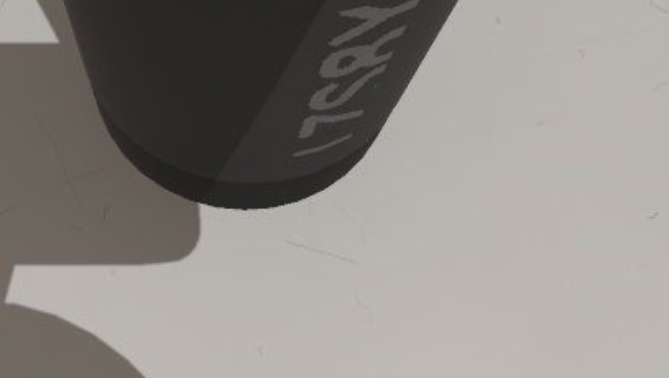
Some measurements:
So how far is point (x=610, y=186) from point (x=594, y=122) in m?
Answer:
0.012 m
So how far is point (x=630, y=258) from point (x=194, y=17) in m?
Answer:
0.097 m
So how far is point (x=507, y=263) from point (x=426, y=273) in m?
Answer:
0.014 m
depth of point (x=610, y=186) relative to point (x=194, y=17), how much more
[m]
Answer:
0.072 m
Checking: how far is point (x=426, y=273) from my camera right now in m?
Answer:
0.131 m
